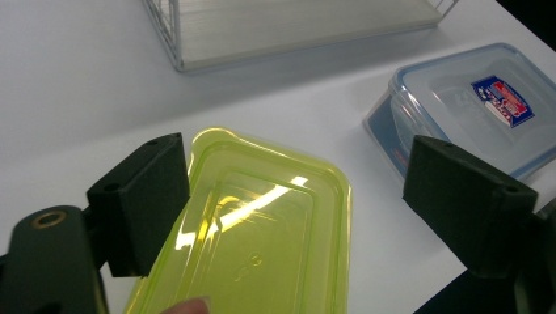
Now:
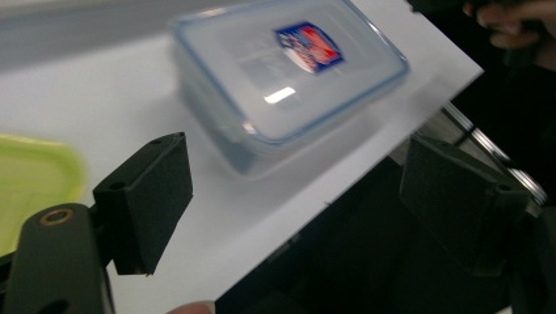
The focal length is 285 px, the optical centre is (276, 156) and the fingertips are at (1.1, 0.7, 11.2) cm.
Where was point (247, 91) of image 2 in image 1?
[461, 136]
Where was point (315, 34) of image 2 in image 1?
[505, 89]
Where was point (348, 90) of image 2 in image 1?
[540, 142]
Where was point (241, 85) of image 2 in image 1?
[456, 130]
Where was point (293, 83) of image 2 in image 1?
[495, 131]
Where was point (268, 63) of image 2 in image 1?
[473, 113]
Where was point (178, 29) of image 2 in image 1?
[400, 76]
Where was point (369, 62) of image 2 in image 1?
[553, 117]
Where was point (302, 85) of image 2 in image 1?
[502, 134]
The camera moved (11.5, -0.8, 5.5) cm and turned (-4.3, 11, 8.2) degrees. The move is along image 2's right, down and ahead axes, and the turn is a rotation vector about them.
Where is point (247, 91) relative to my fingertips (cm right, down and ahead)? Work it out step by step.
Match in image 1: (461, 136)
Lens distortion: small
Without the rotation = (461, 136) rotated by (4.3, -11, -8.2) degrees = (387, 97)
Shift in x = 387 − 247 = 140 px
Pixels from centre = 387 − 276 = 111 px
Depth = (focal length × move right − pixels from centre × move ahead) / shift = (285 × 11.5 − 111 × 5.5) / 140 = (3277.5 − 610.5) / 140 = 2667 / 140 = 19.1 cm
Right of the camera = (x − centre x) × depth / focal length = (247 − 276) × 19.1 / 285 = -1.9 cm
Down from the camera = (y − centre y) × depth / focal length = (91 − 156) × 19.1 / 285 = -4.4 cm
Offset = (right, down, depth) − fingertips = (-1.9, -4.4, 19.1) − (1.1, 0.7, 11.2) = (-3.0, -5.1, 7.9) cm
Between the fingers? no
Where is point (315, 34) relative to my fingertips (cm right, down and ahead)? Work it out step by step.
Match in image 1: (505, 89)
Lens distortion: small
Without the rotation = (505, 89) rotated by (4.3, -11, -8.2) degrees = (419, 50)
Shift in x = 419 − 315 = 104 px
Pixels from centre = 419 − 276 = 143 px
Depth = (focal length × move right − pixels from centre × move ahead) / shift = (285 × 11.5 − 143 × 5.5) / 104 = (3277.5 − 786.5) / 104 = 2491 / 104 = 24.0 cm
Right of the camera = (x − centre x) × depth / focal length = (315 − 276) × 24.0 / 285 = 3.3 cm
Down from the camera = (y − centre y) × depth / focal length = (34 − 156) × 24.0 / 285 = -10.3 cm
Offset = (right, down, depth) − fingertips = (3.3, -10.3, 24.0) − (1.1, 0.7, 11.2) = (2.2, -11.0, 12.8) cm
Between the fingers? no
